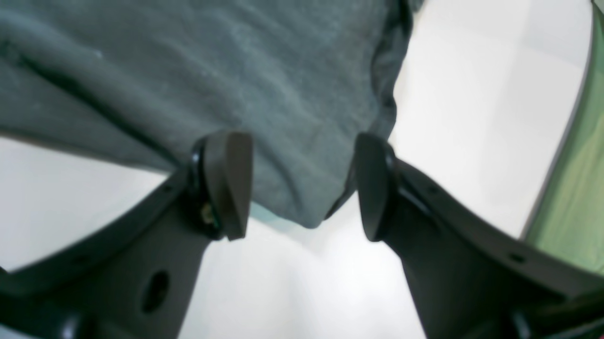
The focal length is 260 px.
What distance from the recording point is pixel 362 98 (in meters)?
0.197

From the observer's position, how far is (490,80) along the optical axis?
252mm

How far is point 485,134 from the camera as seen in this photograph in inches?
9.82

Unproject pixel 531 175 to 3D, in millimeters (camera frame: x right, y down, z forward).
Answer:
(236, 6, 264)

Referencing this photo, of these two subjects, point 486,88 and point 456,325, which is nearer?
point 456,325

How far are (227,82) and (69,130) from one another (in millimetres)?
104

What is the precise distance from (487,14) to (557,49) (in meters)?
0.101

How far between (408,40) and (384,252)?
186 mm

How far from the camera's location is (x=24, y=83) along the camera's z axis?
0.157 m

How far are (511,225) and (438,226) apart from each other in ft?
0.854

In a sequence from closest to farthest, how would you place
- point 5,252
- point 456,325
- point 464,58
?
point 456,325, point 5,252, point 464,58

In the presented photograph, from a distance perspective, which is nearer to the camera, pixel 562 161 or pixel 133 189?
pixel 133 189

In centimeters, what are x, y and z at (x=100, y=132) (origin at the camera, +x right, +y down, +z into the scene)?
(-13.2, -2.4, 16.8)

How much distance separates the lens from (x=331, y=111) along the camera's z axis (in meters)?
0.191

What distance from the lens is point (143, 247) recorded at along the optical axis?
0.199 ft

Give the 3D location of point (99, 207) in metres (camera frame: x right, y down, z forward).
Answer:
(-0.132, 0.024, 0.167)

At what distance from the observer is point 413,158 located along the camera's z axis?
229 millimetres

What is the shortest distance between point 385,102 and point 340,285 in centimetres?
15.2

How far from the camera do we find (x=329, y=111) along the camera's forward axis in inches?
7.51

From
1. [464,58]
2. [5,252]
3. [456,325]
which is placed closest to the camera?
[456,325]

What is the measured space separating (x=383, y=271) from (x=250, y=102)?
0.569 ft

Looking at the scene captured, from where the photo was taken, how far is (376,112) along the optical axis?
0.203 metres
